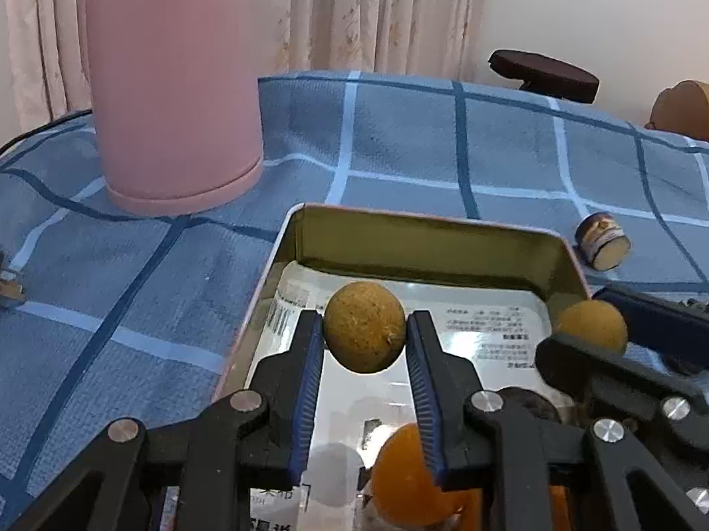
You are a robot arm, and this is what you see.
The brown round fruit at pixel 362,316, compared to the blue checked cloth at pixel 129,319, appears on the right side in the image.
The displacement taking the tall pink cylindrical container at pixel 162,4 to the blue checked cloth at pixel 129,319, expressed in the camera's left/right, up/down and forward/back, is 0 cm to the left, 18 cm down and 1 cm back.
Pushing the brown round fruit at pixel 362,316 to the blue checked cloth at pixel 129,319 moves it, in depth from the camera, farther
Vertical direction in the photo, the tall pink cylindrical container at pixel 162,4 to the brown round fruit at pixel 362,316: down.
